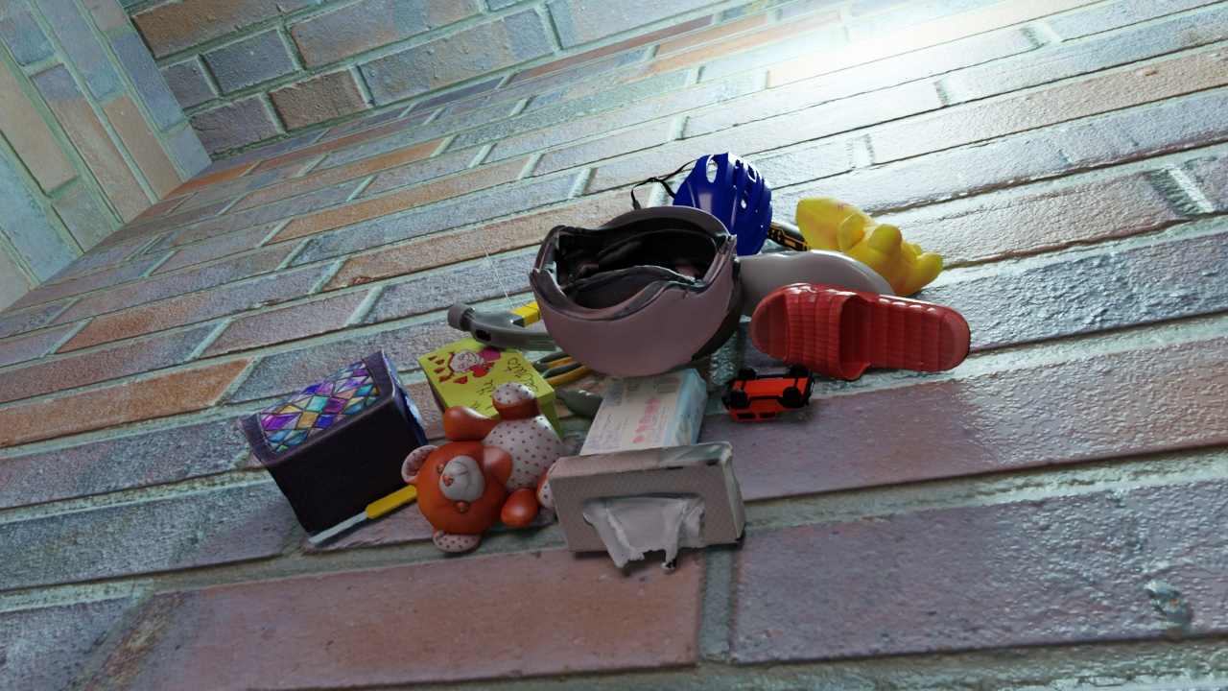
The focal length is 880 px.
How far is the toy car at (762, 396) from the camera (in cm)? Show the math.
Opposite edges: (722, 398), (812, 392)
True size across the line of sight ≈ 9.9 cm
Size in pixels = √((812 − 722)² + (398 − 392)²) = 90 px
Distance from the camera = focal length × true size / size in pixels = 880 × 9.9 / 90 = 96.8 cm
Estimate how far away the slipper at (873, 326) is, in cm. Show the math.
Opposite edges: (750, 319), (967, 354)
True size across the line of sight ≈ 24.1 cm
Size in pixels = √((967 − 750)² + (354 − 319)²) = 220 px
Distance from the camera = focal length × true size / size in pixels = 880 × 24.1 / 220 = 96.4 cm
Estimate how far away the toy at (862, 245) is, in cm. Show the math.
Opposite edges: (797, 205), (934, 280)
True size across the line of sight ≈ 20.2 cm
Size in pixels = √((934 − 797)² + (280 − 205)²) = 156 px
Distance from the camera = focal length × true size / size in pixels = 880 × 20.2 / 156 = 113.9 cm
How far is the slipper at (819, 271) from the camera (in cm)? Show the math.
Opposite edges: (742, 311), (893, 290)
True size across the line of sight ≈ 18.8 cm
Size in pixels = √((893 − 742)² + (311 − 290)²) = 152 px
Distance from the camera = focal length × true size / size in pixels = 880 × 18.8 / 152 = 108.8 cm
